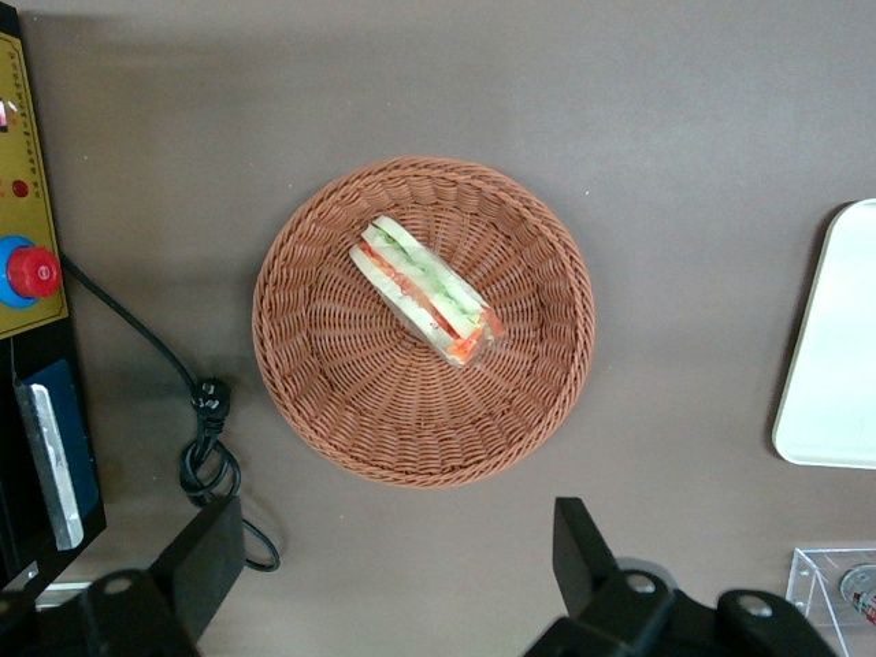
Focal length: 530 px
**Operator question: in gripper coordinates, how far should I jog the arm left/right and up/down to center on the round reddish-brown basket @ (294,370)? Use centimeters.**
12.1 to the left, 3.3 down

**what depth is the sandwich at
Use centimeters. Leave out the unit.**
40.2

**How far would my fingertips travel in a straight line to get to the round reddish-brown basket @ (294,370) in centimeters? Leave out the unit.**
34.6

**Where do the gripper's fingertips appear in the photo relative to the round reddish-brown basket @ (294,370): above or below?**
below

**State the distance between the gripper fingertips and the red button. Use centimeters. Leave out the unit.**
40.3

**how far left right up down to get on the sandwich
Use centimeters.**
0.1 to the right, 4.7 up

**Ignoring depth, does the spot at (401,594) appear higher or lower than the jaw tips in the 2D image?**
lower

